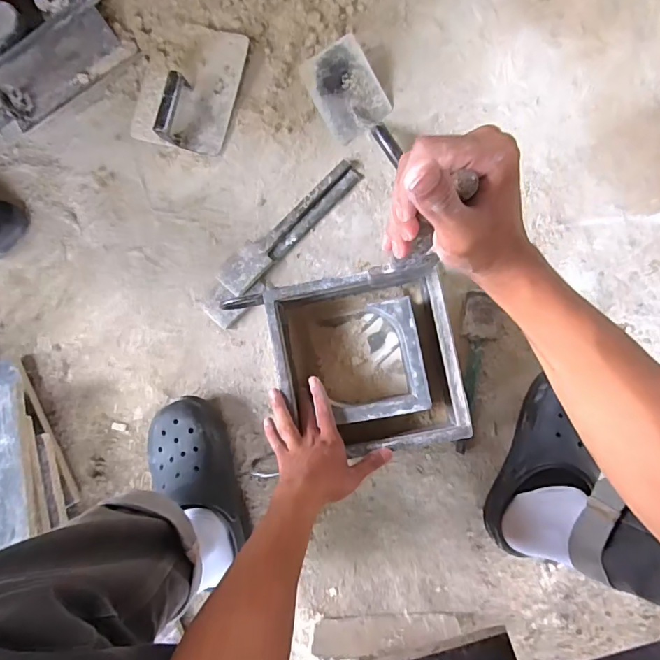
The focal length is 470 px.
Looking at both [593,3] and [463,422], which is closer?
[463,422]

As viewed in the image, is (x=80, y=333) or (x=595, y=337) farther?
(x=80, y=333)

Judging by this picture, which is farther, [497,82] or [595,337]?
[497,82]

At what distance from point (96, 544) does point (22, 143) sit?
771 mm

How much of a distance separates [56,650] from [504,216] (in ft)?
1.16

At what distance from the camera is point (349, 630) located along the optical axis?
2.059 ft

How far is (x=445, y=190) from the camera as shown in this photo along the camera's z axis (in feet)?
0.77

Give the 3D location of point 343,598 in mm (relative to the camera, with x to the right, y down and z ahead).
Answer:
(20, 387, 672)

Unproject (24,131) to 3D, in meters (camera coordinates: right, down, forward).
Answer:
(-0.545, -0.354, 0.835)

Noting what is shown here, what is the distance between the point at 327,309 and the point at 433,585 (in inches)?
16.73

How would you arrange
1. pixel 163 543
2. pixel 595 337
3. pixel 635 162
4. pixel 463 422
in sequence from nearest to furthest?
pixel 595 337 → pixel 163 543 → pixel 463 422 → pixel 635 162

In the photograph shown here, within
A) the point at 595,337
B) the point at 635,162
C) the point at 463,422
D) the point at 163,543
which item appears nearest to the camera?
the point at 595,337

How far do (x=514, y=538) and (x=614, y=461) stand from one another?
0.35 metres

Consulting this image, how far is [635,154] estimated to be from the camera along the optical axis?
0.71m

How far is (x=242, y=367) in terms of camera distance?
734 mm

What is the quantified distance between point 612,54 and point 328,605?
3.100 ft

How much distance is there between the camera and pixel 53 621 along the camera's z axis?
272mm

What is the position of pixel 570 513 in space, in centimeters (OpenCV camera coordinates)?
(27.4, 21.0, 53.4)

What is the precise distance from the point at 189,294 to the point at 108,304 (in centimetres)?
13.6

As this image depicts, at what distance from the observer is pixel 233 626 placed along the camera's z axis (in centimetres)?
30.8

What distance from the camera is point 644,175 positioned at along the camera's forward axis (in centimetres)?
70.8

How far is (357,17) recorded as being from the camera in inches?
31.15

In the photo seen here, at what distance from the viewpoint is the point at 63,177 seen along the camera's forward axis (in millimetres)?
815
